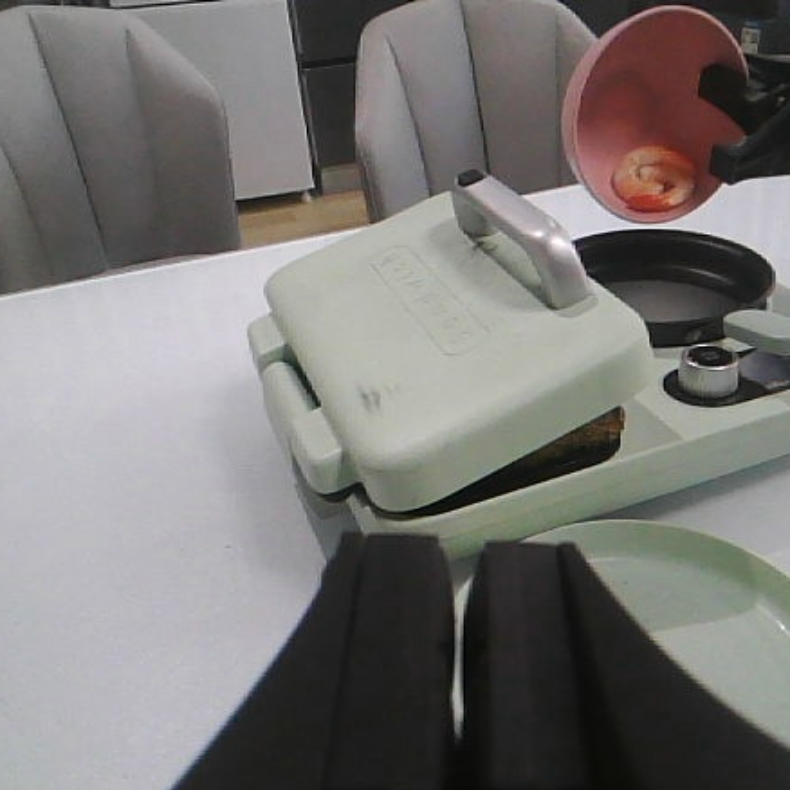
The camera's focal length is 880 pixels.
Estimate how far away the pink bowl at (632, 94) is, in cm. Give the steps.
Real size ~ 10.7 cm
Edges: (564, 109), (728, 118)
Size in the image = sqrt((728 - 564)**2 + (118 - 109)**2) = 164 px
Depth = focal length * real size / size in the image = 880 * 10.7 / 164 = 57.4 cm
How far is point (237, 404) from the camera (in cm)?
65.9
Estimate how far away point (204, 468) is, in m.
0.589
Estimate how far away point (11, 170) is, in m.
1.537
